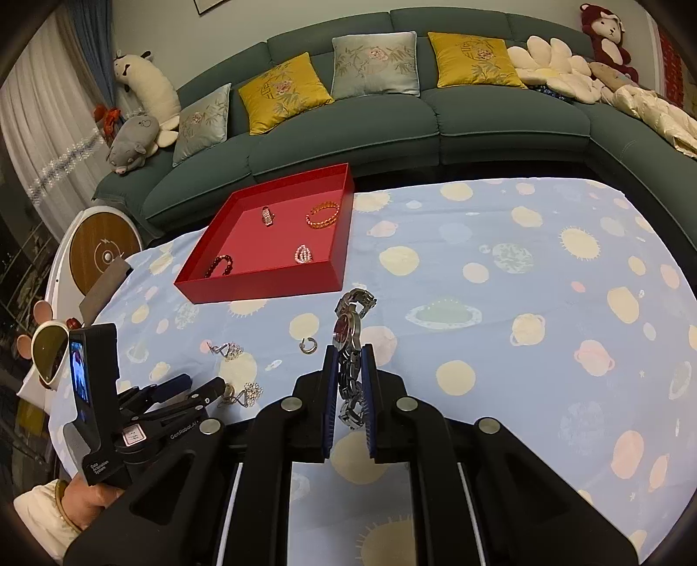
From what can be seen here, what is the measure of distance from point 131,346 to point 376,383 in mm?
468

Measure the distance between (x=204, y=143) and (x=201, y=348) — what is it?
1.311m

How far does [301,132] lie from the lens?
88.9 centimetres

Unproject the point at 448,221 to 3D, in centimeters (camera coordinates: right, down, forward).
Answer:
(13.6, -8.3, 34.2)

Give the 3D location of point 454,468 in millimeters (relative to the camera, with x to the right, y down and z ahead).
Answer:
(24, 42, 46)

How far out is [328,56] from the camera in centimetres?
104.8

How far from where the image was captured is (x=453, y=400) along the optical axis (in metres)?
0.196

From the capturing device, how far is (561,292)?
22.5 cm

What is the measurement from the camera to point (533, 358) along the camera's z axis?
0.639 feet

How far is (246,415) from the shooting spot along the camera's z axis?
231mm

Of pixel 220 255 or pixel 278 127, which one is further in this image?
pixel 278 127

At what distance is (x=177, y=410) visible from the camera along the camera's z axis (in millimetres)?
169

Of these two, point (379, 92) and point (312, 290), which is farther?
point (379, 92)

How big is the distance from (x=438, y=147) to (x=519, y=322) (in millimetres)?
818

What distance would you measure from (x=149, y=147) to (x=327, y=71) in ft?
3.474

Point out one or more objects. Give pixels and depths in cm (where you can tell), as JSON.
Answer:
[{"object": "steel watch", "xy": [348, 330]}, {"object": "worktop", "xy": [522, 304], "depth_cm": 23.3}, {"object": "gold bangle", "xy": [322, 215]}, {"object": "small link band", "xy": [267, 216]}, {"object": "dark bead bracelet", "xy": [219, 264]}, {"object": "red tray", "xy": [279, 278], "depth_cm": 29.8}]

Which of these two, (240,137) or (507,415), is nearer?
(507,415)

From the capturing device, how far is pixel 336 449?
0.193 metres
